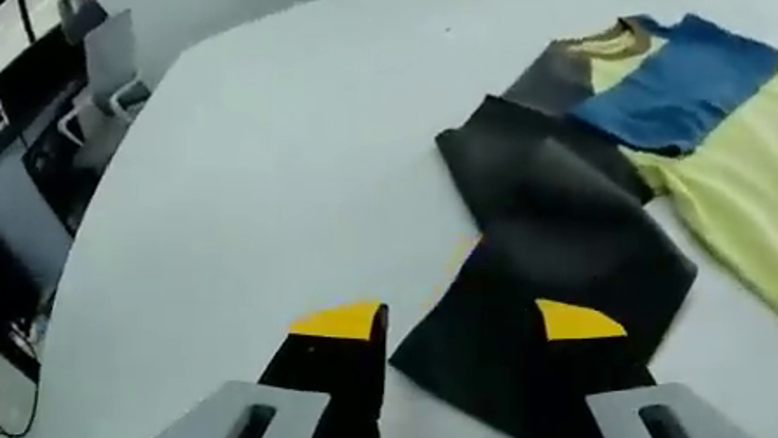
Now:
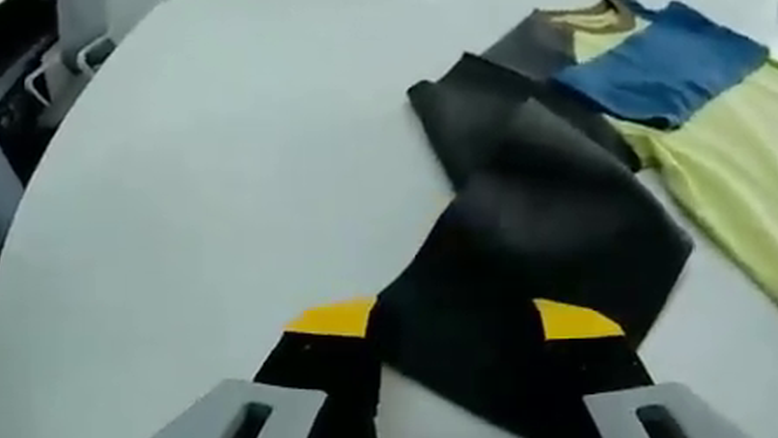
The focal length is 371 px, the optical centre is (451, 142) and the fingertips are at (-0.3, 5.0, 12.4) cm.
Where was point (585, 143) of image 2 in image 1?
[598, 179]
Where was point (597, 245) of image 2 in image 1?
[611, 278]
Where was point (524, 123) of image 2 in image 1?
[542, 163]
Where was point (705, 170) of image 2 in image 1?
[715, 193]
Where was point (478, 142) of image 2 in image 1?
[502, 185]
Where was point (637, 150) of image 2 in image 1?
[649, 181]
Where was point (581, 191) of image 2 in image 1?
[594, 223]
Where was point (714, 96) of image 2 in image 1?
[728, 114]
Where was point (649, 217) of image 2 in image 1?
[656, 248]
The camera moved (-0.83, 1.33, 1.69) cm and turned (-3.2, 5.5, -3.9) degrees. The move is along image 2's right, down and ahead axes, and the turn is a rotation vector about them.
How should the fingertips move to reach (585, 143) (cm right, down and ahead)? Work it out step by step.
In image 1: (598, 179)
Lens distortion: small
Without the rotation = (598, 179) rotated by (3.2, -5.5, 3.9) degrees = (556, 166)
Shift in x = 556 - 585 = -29 px
Pixels from centre = 556 - 451 = 105 px
Depth = (focal length · move right - pixels from centre · move ahead) / shift = (371 · (-0.83) - 105 · 1.69) / (-29) = (-307.93 - 177.45) / (-29) = -485.38 / (-29) = 16.7 cm
Right of the camera ≈ 6.3 cm
Down from the camera ≈ 0.1 cm
Offset = (right, down, depth) - fingertips = (6.3, 0.1, 16.7) - (-0.3, 5.0, 12.4) = (6.6, -4.9, 4.3) cm
Between the fingers? no
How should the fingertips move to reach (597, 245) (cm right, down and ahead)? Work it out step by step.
In image 1: (611, 278)
Lens distortion: too large to triangulate
Depth by eye ≈ 13.3 cm
Right of the camera ≈ 5.7 cm
Down from the camera ≈ 4.0 cm
Offset = (right, down, depth) - fingertips = (5.7, 4.0, 13.3) - (-0.3, 5.0, 12.4) = (6.0, -1.0, 0.9) cm
Between the fingers? no
